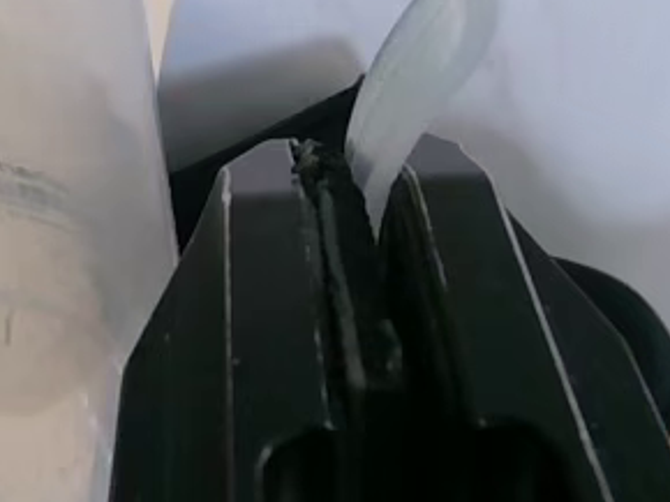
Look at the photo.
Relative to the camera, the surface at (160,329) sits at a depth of 6.2 centimeters.
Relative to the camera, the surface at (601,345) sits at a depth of 6.4 centimeters.
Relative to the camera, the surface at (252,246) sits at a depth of 6.6 centimeters.
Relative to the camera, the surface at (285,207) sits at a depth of 6.9 centimeters.
